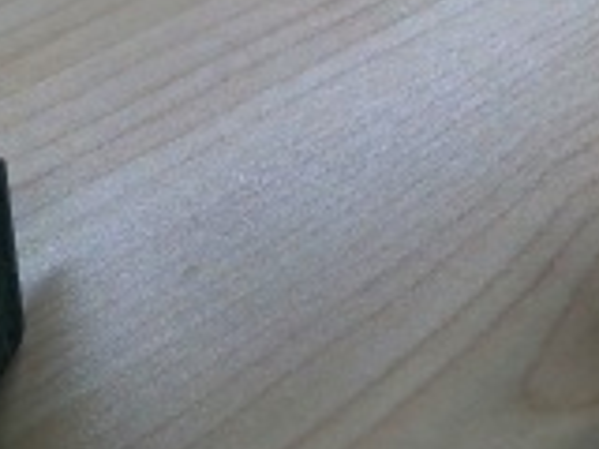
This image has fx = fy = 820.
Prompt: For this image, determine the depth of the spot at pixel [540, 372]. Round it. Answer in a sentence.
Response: The estimated depth of the spot at pixel [540, 372] from the camera is 10 cm.

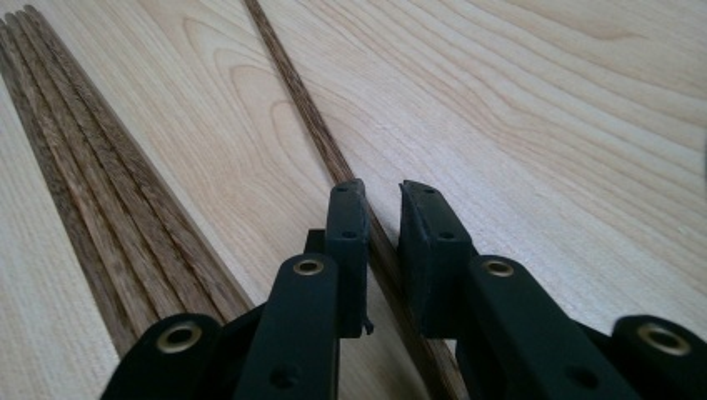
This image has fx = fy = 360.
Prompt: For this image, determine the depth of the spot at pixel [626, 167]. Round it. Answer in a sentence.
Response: The estimated depth of the spot at pixel [626, 167] from the camera is 12 cm.

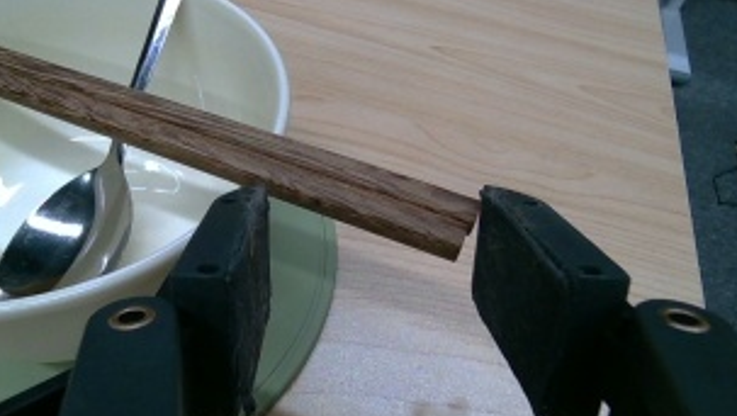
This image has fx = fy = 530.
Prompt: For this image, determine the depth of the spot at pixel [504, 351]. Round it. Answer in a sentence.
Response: The estimated depth of the spot at pixel [504, 351] from the camera is 9 cm.

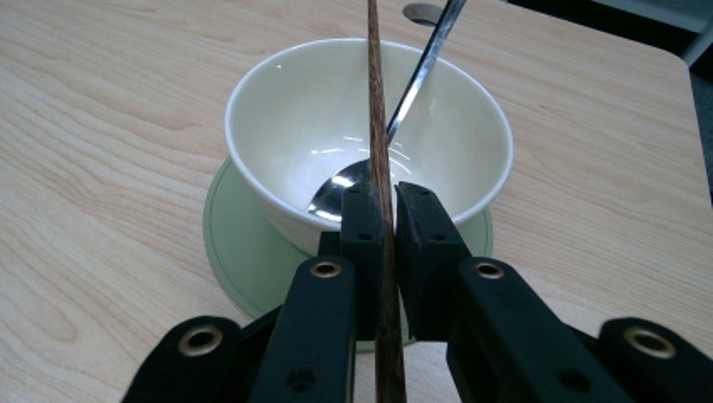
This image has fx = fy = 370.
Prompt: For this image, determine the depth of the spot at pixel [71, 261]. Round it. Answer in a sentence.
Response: The estimated depth of the spot at pixel [71, 261] from the camera is 18 cm.

